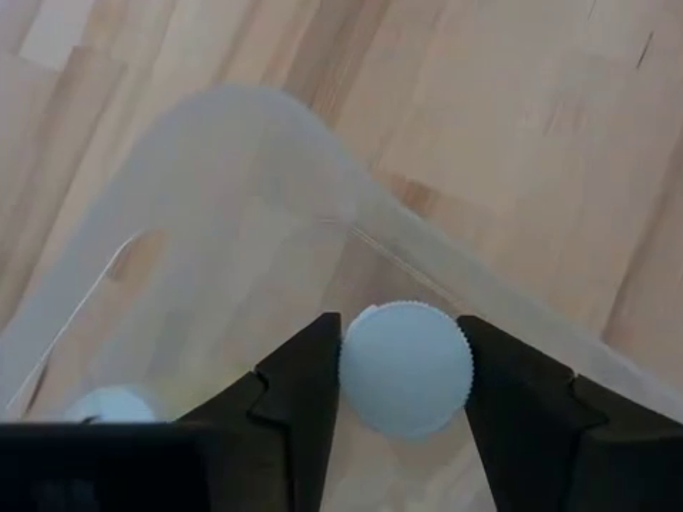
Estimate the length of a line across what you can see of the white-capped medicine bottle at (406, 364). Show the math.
Physical size ≈ 2.7 cm
Edge pixels: (406, 300), (406, 437)
Size in pixels = 437 − 300 = 137 px
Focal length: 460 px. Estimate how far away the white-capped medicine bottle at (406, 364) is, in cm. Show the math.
Distance = focal length × physical size ÷ size in pixels = 460 × 2.7 ÷ 137 = 9.1 cm
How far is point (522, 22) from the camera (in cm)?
17.0
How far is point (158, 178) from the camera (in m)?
0.179
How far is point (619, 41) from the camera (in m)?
0.165
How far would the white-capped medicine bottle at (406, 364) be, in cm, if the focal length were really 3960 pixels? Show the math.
Distance = focal length × physical size ÷ size in pixels = 3960 × 2.7 ÷ 137 = 78.0 cm
